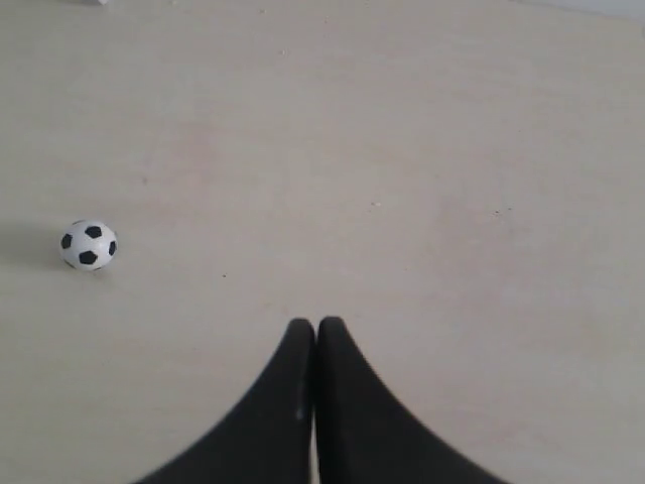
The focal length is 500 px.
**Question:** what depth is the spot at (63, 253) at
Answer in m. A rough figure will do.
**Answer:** 0.33 m.

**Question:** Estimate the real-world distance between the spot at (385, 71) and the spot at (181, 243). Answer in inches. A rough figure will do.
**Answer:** 10 in.

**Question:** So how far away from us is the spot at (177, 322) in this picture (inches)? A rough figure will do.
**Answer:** 13 in.

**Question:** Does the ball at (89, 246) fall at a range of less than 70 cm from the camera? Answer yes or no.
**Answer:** Yes.

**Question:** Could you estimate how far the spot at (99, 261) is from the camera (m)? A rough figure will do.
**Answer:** 0.34 m.

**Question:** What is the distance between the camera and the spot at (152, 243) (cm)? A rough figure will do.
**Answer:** 37 cm.

